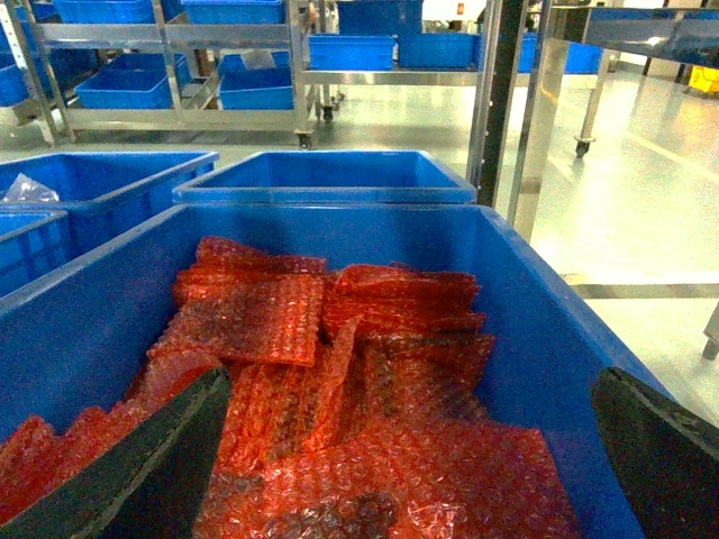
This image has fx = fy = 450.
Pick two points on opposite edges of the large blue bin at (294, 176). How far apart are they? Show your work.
Real span: about 34.9 cm
Edges: (202, 176), (458, 176)
Span in the image = 458 - 202 = 256 px
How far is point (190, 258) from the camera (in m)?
0.49
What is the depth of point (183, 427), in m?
0.08
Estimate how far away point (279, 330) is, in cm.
37.7
